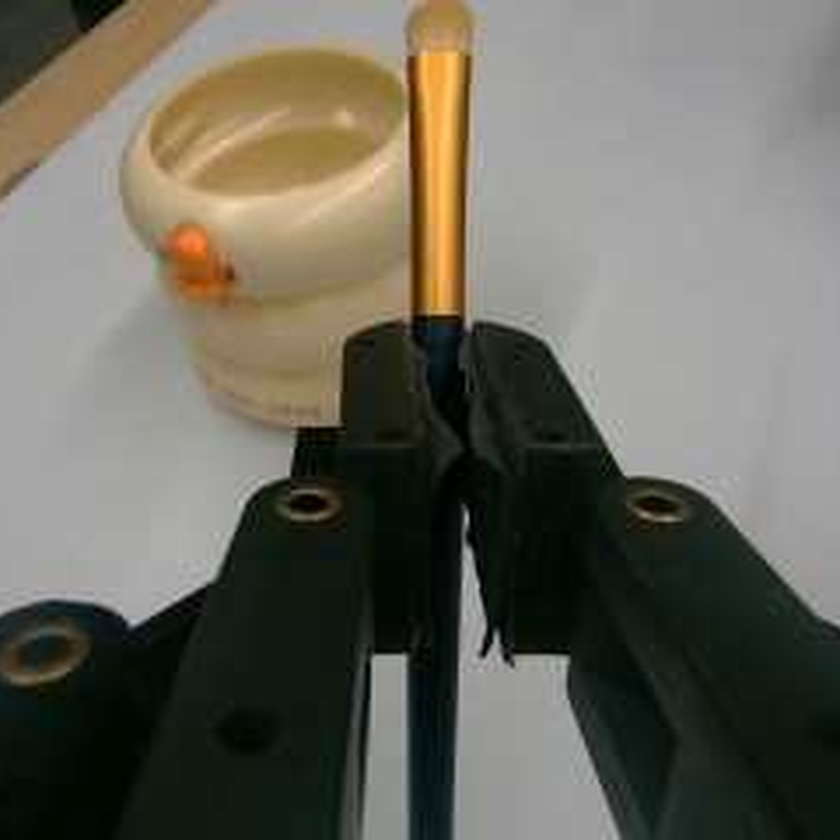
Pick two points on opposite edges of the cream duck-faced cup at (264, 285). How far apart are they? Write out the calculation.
Actual size ≈ 12.5 cm
Opposite edges: (264, 50), (264, 421)
Size in the image = 421 − 50 = 371 px
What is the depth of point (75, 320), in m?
0.328
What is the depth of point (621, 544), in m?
0.072
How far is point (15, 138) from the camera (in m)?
0.452
